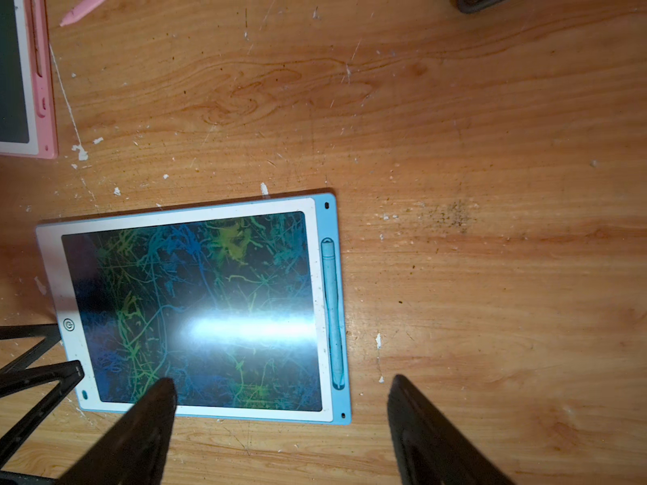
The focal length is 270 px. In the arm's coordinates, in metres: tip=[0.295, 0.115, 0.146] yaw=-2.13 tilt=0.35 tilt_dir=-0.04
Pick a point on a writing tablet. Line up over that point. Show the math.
Writing tablet: pixel (200, 295)
Going straight down, the gripper lands at: (315, 278)
Offset right in the image ≈ -0.101 m
Offset up in the image ≈ -0.022 m
Image right, in the arm's axes = (cos(yaw), sin(yaw)) = (cos(-2.13), sin(-2.13)) = (-0.531, -0.848)
Image up, in the arm's axes = (-sin(yaw), cos(yaw)) = (0.848, -0.531)
Move = offset right * image right + offset up * image up = -0.101 * (-0.531, -0.848) + (-0.022) * (0.848, -0.531) = (0.035, 0.097) m
New position = tip + move = (0.295, 0.115) + (0.035, 0.097) = (0.330, 0.212) m
Length of the move = sqrt(0.035^2 + 0.097^2) = 0.103 m
Lined up to begin with (within 0.02 m)? 0.103 >= 0.02, so no
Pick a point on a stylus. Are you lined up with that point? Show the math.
Stylus: pixel (327, 245)
Going straight down, the gripper lands at: (315, 278)
Offset right in the image ≈ 0.010 m
Offset up in the image ≈ 0.026 m
Image right, in the arm's axes = (cos(yaw), sin(yaw)) = (cos(-2.13), sin(-2.13)) = (-0.531, -0.848)
Image up, in the arm's axes = (-sin(yaw), cos(yaw)) = (0.848, -0.531)
Move = offset right * image right + offset up * image up = 0.010 * (-0.531, -0.848) + 0.026 * (0.848, -0.531) = (0.017, -0.022) m
New position = tip + move = (0.295, 0.115) + (0.017, -0.022) = (0.312, 0.093) m
Length of the move = sqrt(0.017^2 + (-0.022)^2) = 0.028 m
Lined up (within 0.02 m)? 0.028 >= 0.02, so no
